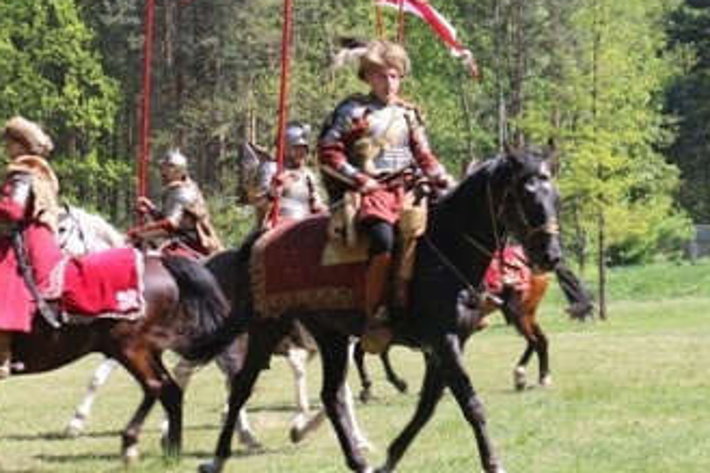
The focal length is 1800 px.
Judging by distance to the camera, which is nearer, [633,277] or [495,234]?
[495,234]

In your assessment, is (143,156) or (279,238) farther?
(143,156)

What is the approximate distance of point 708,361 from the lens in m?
25.1

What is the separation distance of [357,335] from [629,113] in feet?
118

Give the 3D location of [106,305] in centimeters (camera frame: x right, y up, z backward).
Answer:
(-206, -57, -1516)

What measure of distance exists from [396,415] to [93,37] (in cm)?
5507

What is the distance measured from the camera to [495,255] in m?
12.5

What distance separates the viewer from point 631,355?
27914mm

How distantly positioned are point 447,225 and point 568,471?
2.01 metres

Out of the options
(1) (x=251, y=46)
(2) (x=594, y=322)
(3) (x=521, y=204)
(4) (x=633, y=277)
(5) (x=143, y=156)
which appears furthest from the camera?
(1) (x=251, y=46)

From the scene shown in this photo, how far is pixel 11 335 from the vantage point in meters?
14.9

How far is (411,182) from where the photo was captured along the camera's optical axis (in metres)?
12.8

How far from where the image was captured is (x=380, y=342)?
42.6 feet

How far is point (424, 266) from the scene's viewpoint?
12613mm

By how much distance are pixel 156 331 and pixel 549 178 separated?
4903 millimetres

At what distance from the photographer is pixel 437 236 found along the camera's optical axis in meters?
12.6

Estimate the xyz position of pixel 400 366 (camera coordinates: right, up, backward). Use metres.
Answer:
(0.70, -1.98, -27.61)

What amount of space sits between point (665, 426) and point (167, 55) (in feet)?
181

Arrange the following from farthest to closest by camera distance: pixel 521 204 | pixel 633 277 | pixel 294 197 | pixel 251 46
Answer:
pixel 251 46 > pixel 633 277 > pixel 294 197 > pixel 521 204

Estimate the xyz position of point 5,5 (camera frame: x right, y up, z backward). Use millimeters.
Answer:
(-13672, 9047, -70933)

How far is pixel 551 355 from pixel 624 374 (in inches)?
218

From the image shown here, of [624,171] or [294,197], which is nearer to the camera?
[294,197]

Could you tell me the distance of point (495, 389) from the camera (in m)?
22.2
